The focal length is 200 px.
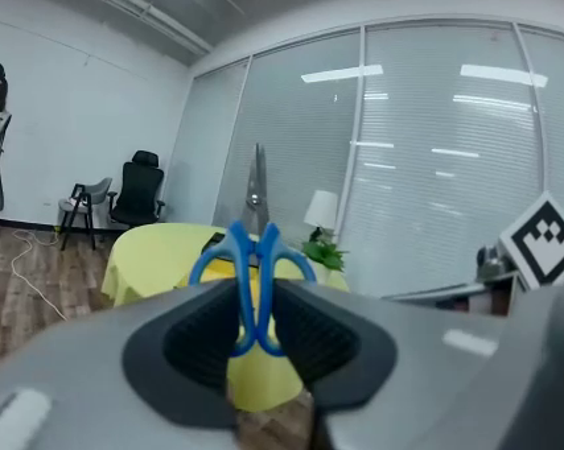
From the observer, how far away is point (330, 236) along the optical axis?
3.947 ft

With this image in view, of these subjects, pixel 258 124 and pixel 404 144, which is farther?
pixel 258 124

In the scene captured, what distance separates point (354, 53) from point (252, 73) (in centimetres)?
97.9

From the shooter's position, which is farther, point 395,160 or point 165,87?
point 165,87

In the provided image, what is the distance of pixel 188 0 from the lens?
1389 millimetres

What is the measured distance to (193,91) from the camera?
2051 mm

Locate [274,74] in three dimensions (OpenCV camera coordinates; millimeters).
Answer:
(-29, -1295, 1413)

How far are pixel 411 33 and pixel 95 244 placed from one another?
135.22 inches

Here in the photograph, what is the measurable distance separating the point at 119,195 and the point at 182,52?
2.283m

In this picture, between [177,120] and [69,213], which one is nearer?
[69,213]

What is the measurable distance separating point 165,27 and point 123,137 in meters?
1.492

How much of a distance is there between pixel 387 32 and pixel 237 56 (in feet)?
5.057

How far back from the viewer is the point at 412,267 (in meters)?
1.004

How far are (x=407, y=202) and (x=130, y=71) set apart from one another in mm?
3094

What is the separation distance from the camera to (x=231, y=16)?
168.8 centimetres

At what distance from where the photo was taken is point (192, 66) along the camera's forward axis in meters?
2.083

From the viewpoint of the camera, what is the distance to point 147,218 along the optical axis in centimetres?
196.0

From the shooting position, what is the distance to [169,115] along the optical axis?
215.1 cm

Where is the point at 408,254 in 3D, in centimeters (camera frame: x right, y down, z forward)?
(67.0, 17.4, 101.5)

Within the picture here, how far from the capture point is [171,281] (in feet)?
1.718

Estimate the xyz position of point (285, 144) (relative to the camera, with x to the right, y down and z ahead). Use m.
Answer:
(0.041, -0.586, 1.381)
